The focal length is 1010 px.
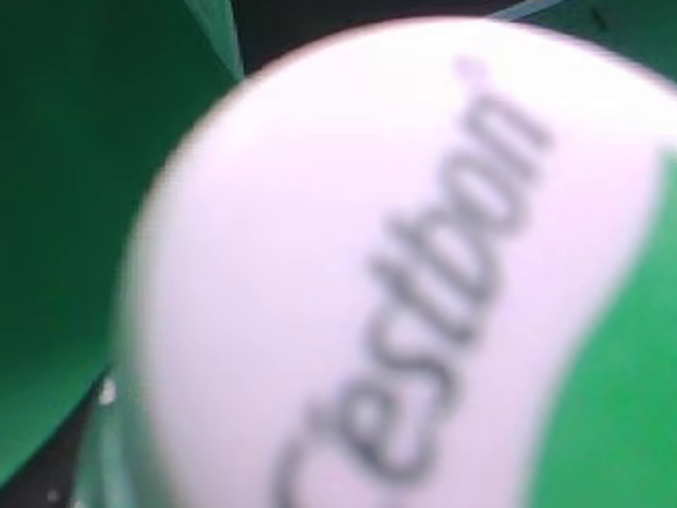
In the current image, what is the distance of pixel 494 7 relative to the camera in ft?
1.812

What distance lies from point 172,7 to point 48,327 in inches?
8.53

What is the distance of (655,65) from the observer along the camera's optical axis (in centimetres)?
54.4

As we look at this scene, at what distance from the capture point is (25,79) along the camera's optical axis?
0.552m

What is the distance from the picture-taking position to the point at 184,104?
0.539 metres

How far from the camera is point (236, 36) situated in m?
0.507

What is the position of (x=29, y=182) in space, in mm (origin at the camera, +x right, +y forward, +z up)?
(-157, 511, 36)

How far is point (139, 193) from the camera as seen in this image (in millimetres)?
506

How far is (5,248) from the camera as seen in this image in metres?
0.488

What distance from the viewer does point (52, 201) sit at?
0.504 metres

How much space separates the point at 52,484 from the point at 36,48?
20.34 inches

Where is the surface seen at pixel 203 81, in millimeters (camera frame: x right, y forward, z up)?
(-74, 548, 94)

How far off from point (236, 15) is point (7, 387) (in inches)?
8.02

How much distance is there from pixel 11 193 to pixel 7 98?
6.7 centimetres

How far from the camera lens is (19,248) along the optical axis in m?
0.488

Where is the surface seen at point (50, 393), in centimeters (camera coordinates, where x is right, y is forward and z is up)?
(-12.5, 44.5, -6.0)
